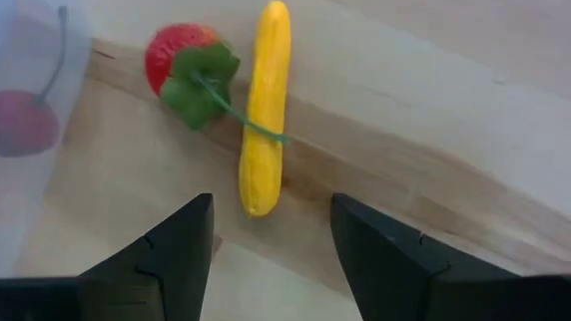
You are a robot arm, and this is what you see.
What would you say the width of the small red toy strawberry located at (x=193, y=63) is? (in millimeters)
30
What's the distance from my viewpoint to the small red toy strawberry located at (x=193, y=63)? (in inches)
4
